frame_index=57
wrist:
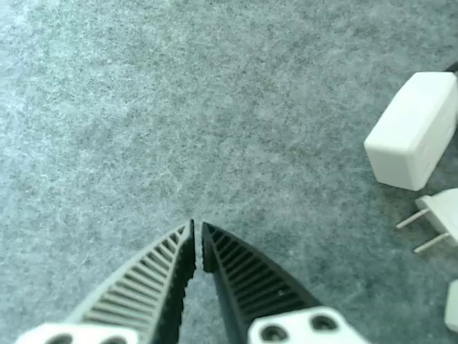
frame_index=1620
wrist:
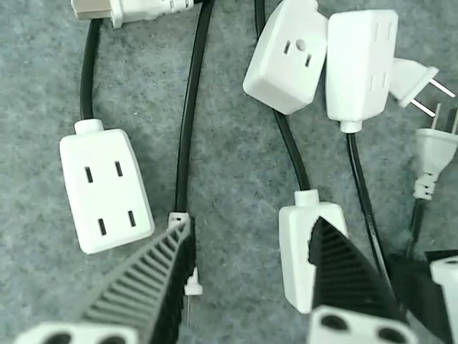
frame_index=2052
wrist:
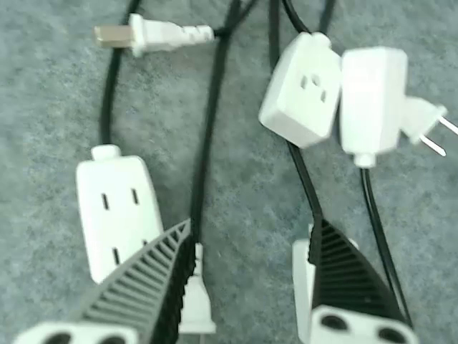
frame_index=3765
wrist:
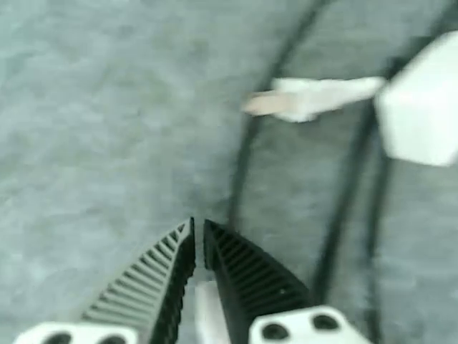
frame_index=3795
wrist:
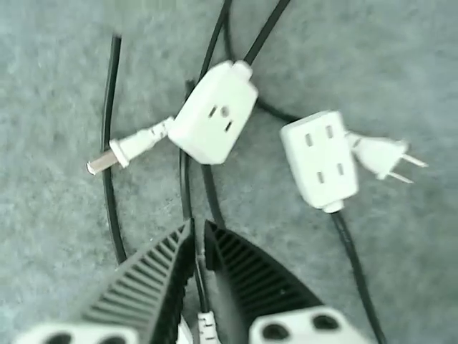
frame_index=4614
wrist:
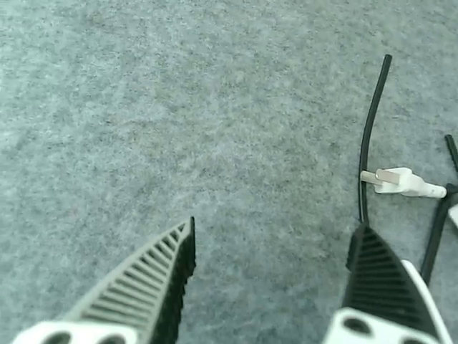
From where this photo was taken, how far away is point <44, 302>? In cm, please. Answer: 14.8
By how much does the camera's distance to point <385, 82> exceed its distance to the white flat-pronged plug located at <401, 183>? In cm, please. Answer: 6.4
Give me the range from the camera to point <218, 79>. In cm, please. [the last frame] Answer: 22.3
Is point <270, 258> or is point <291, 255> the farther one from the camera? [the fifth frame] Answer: point <291, 255>
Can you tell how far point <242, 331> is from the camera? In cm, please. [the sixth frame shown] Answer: 15.7
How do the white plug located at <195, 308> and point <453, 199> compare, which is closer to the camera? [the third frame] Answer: white plug located at <195, 308>
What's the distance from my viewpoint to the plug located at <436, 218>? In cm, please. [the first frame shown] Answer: 14.3
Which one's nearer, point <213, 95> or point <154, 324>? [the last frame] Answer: point <154, 324>
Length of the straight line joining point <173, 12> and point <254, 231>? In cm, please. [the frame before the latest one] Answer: 14.2
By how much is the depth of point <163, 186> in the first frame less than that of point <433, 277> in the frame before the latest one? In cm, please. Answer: 3.9
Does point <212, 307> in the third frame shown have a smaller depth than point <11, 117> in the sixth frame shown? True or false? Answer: true
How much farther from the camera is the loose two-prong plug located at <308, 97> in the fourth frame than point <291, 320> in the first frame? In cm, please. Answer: 4.3
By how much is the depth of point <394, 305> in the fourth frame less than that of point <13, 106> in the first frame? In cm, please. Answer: 3.9
